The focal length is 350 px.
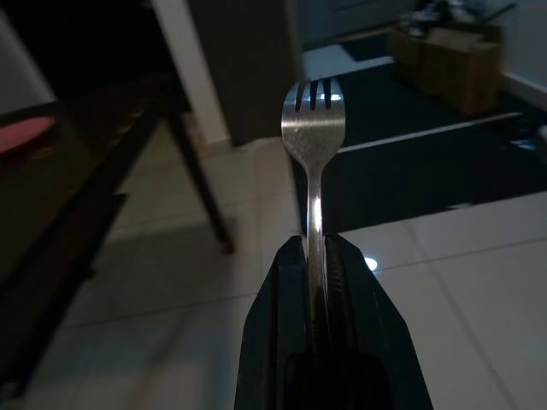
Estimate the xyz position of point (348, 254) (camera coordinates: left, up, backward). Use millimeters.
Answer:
(-19, -14, -90)

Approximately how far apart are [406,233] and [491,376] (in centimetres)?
46.6

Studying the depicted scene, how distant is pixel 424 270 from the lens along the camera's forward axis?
1012 millimetres

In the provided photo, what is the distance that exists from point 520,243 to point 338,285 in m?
1.164

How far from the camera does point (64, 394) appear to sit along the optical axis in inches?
37.25

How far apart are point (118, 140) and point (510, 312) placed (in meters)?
0.977

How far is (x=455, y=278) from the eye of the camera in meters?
0.970

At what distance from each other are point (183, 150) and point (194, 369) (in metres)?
0.598

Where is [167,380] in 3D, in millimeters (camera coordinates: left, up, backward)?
(279, -469, -912)

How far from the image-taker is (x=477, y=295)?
91.7 cm

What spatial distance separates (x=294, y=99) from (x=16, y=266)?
36.7cm

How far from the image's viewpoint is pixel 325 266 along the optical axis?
0.092 m

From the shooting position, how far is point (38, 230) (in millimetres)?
407

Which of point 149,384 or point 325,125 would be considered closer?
point 325,125

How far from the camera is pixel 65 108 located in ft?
2.898

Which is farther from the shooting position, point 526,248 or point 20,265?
point 526,248

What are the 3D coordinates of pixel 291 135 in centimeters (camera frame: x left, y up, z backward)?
(-0.7, 2.5, -13.4)

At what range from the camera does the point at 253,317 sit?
0.077 m

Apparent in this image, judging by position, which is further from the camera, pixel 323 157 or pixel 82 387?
pixel 82 387

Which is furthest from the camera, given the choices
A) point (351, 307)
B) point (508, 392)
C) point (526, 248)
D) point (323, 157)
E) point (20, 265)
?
point (526, 248)

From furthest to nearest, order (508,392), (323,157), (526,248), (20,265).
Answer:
(526,248)
(508,392)
(20,265)
(323,157)

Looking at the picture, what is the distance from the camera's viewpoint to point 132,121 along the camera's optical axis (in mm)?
686
